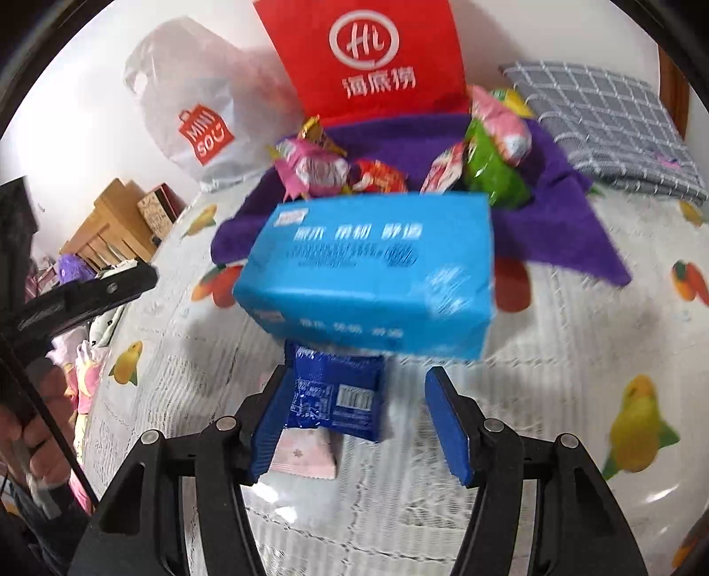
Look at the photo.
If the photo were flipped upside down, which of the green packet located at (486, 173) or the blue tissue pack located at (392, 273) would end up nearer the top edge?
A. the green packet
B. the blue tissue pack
B
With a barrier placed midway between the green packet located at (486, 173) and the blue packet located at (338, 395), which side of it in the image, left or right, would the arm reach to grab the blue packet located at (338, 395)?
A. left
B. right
A
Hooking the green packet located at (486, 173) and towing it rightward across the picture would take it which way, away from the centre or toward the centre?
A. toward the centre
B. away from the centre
B
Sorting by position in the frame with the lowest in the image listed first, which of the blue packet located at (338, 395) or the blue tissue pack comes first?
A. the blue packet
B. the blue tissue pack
A
